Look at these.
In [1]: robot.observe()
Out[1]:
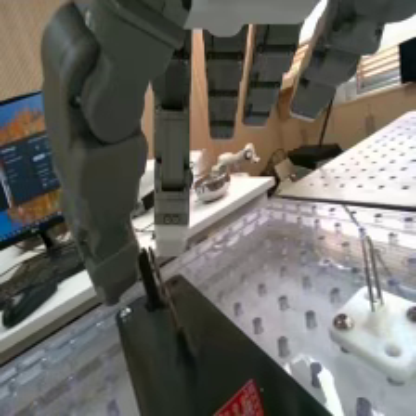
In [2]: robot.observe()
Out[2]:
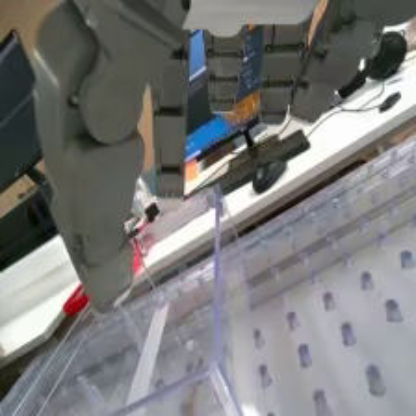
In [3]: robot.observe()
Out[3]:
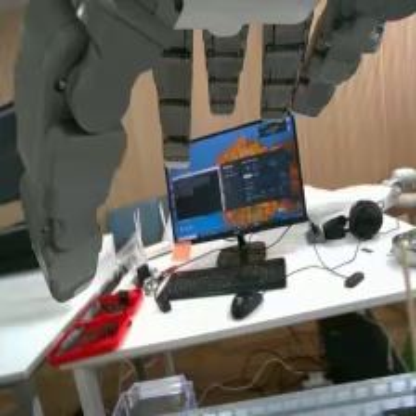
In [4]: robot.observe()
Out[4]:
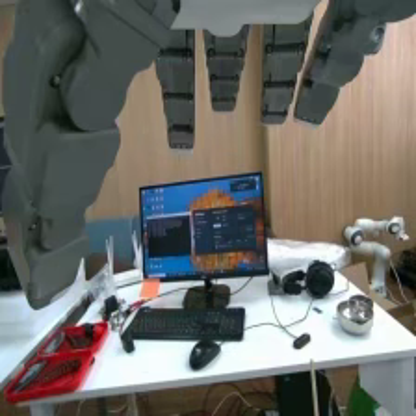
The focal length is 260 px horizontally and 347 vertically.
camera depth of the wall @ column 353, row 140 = 259.4 cm
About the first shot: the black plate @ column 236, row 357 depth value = 14.5 cm
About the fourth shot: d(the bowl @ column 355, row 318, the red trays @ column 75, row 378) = 87.3 cm
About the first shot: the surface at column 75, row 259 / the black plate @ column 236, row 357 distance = 66.4 cm
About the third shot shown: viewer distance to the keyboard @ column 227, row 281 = 87.4 cm
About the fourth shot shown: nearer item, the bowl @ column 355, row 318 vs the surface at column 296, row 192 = the bowl @ column 355, row 318
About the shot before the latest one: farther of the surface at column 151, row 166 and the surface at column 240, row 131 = the surface at column 151, row 166
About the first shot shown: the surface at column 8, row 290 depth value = 65.0 cm
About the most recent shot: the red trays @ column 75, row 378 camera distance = 74.8 cm
